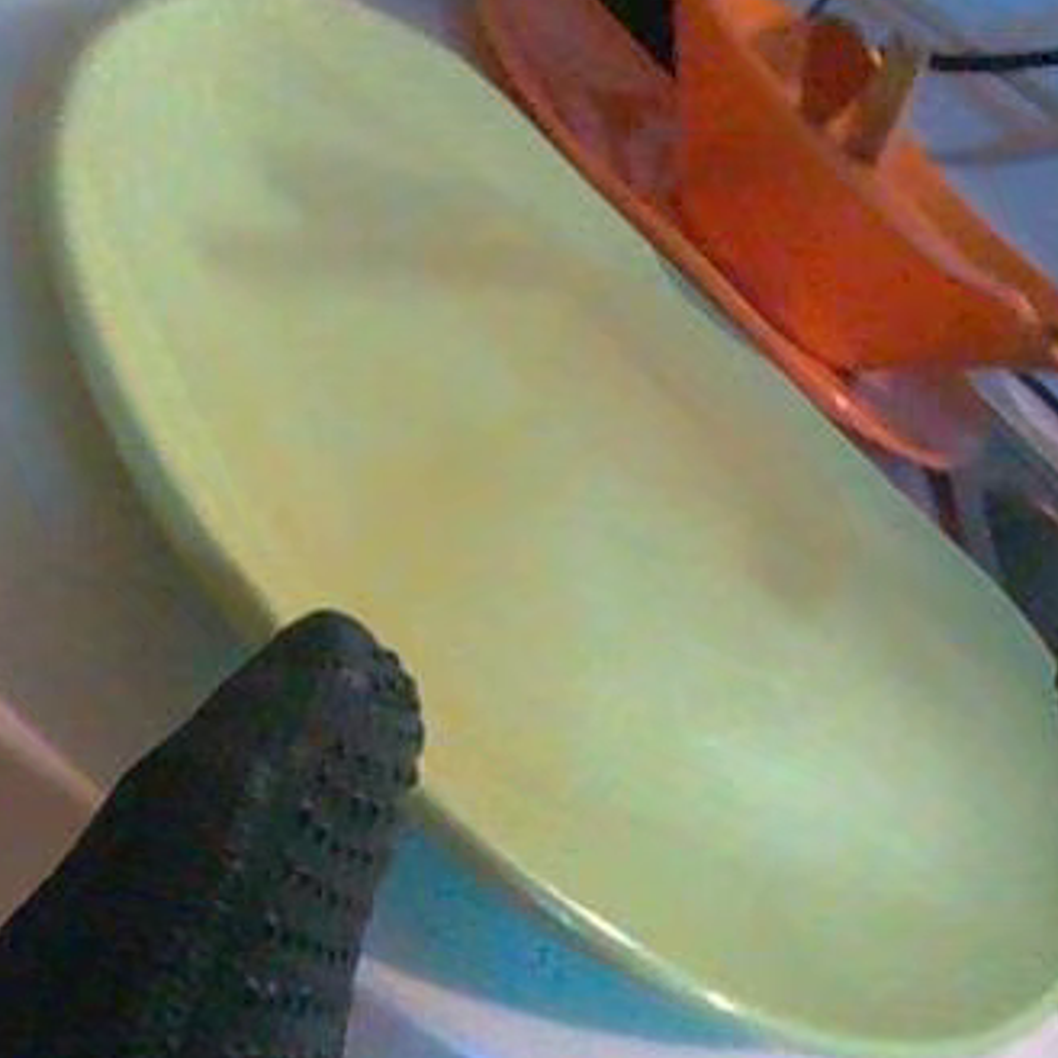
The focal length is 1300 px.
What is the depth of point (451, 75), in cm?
30.1
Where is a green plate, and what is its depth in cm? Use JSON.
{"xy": [570, 532], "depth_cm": 22.8}
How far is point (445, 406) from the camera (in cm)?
22.8
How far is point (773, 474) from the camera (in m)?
0.306
